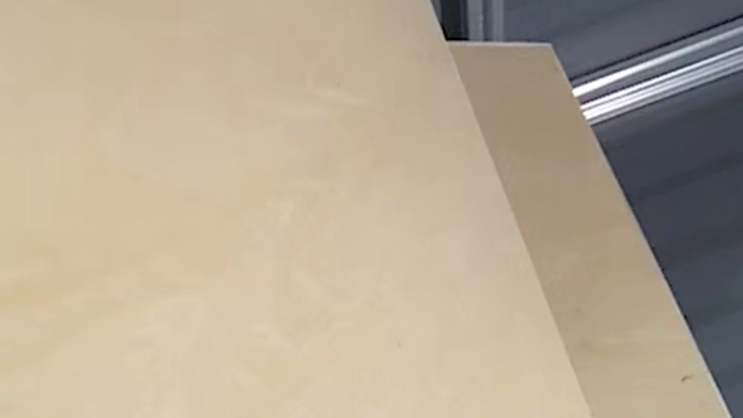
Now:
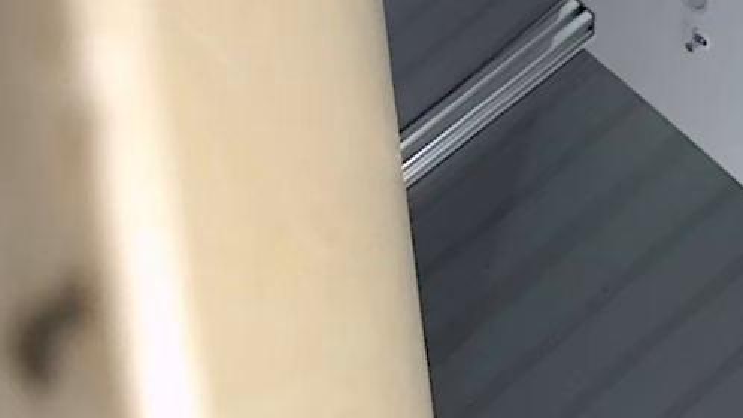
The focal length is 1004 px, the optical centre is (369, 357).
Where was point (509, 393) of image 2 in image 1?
out of view
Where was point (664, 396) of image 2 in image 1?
out of view
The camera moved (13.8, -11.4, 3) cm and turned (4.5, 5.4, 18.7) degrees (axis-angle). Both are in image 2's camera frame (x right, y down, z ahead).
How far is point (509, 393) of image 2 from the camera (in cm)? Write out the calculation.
Same point in image 1: out of view, so can't triangulate
Depth by eye ~ 85.9 cm
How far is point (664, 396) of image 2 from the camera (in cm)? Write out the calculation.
Same point in image 1: out of view, so can't triangulate
Depth by eye ~ 83.5 cm
